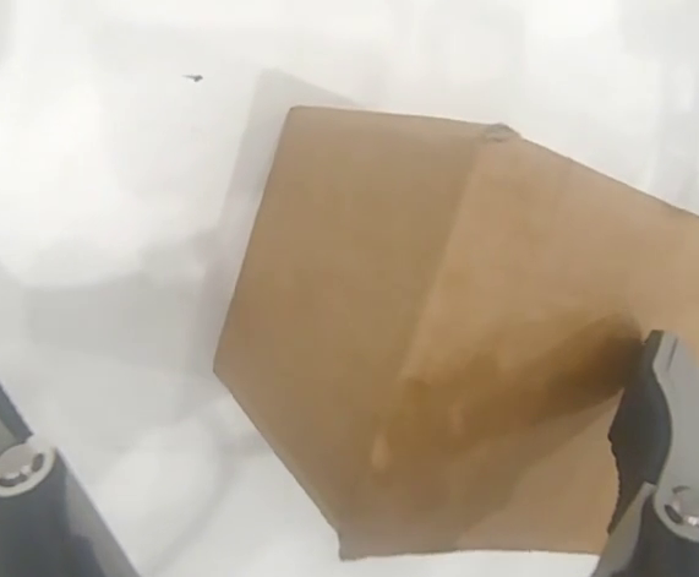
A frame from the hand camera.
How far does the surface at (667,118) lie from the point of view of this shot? 0.235 m
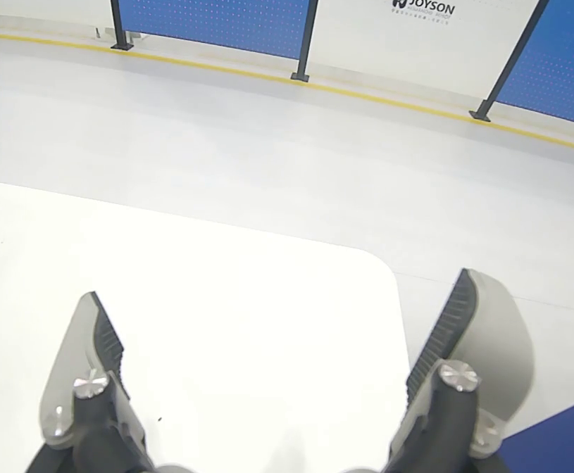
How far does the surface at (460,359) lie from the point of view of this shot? 0.088 m
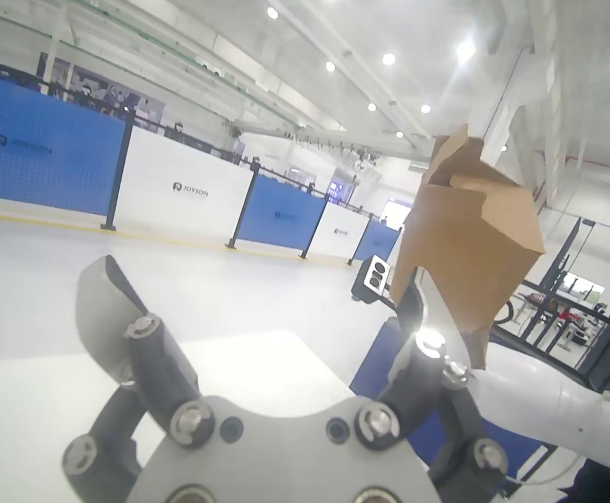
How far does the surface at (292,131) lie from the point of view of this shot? 6.463 m
